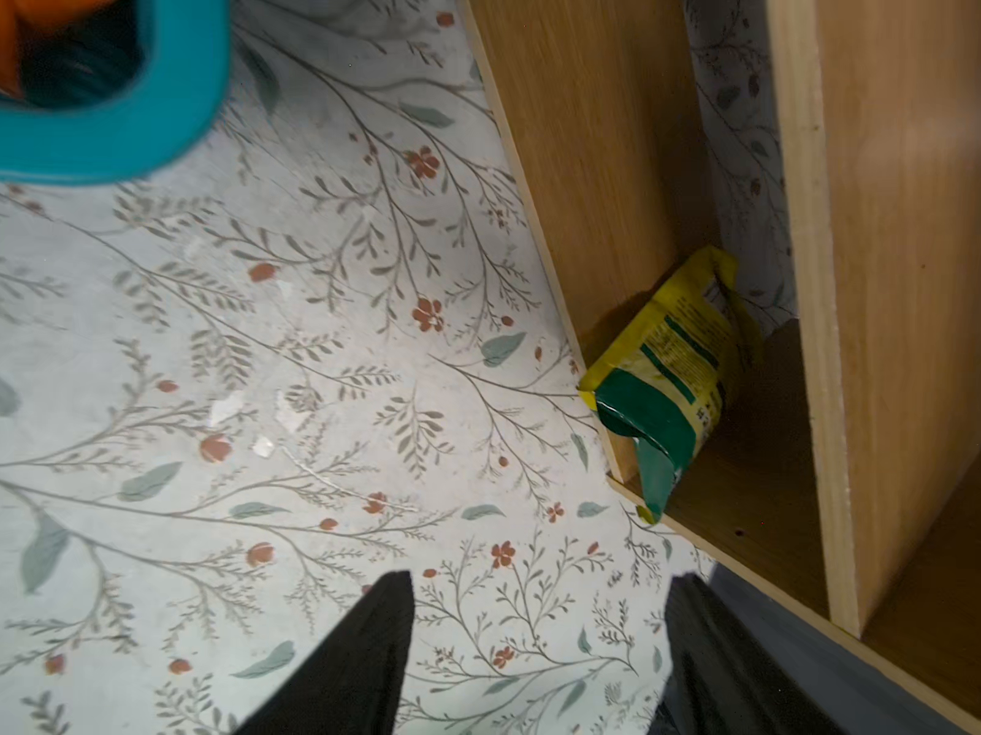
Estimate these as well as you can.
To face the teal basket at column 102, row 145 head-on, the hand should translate 0.09 metres to the left and 0.09 metres up.
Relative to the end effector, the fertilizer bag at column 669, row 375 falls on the right.
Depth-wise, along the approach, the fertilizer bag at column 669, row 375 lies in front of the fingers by 0.17 metres.
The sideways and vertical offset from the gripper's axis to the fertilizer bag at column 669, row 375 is 0.08 metres to the right and 0.04 metres down.
